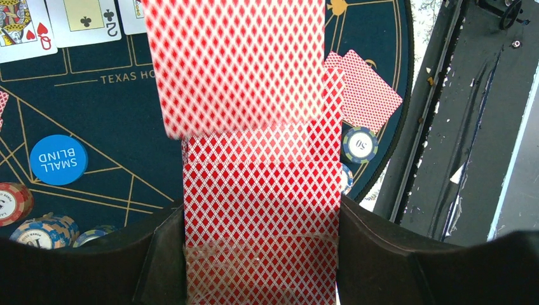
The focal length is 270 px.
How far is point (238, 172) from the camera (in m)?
0.105
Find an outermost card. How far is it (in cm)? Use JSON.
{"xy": [83, 19], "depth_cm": 27.6}
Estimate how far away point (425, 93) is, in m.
0.345
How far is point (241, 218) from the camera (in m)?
0.106
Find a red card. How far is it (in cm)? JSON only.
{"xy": [238, 51], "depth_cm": 9.4}
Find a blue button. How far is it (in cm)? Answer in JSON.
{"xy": [58, 155], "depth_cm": 26.7}
